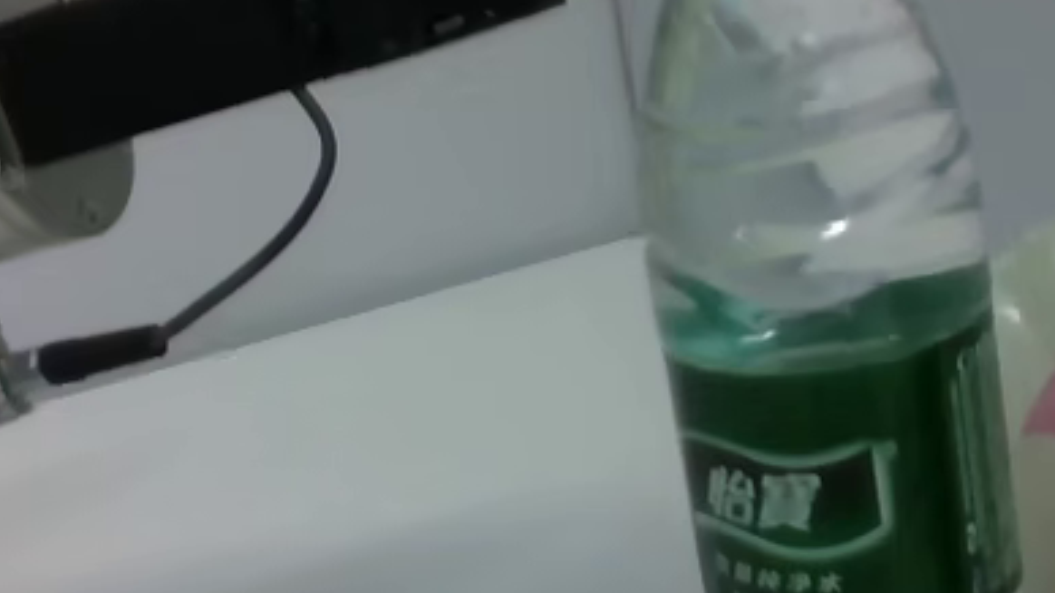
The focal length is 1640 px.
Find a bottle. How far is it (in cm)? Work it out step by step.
Pixel: (806, 156)
Edges: (655, 282), (984, 241)
Span in the image = sqrt((984 - 655)^2 + (282 - 241)^2) = 332 px
Real span: about 5.6 cm
Distance = focal length * real span / span in the image = 1640 * 5.6 / 332 = 27.7 cm
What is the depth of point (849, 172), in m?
0.265
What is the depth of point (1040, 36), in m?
0.607
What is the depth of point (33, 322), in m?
0.724
